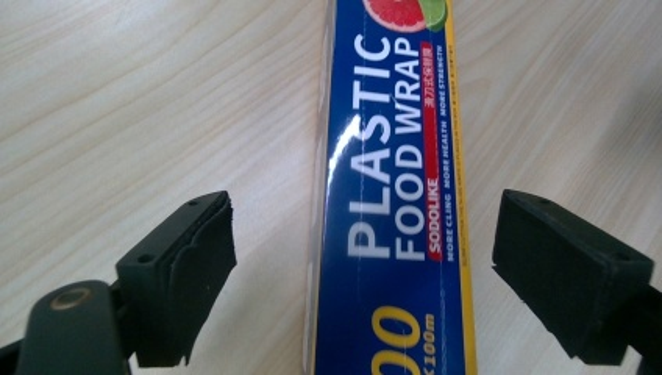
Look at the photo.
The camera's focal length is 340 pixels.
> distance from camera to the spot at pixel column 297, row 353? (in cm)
It's 14.5 cm away.
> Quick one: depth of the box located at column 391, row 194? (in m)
Maybe 0.111 m.
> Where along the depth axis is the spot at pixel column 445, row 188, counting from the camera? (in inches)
It's roughly 4.5 in from the lens.
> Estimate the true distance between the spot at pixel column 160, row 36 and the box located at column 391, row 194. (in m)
roughly 0.145 m
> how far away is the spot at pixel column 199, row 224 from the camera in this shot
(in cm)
7.8 cm, roughly.
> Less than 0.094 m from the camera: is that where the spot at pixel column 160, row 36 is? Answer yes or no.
no
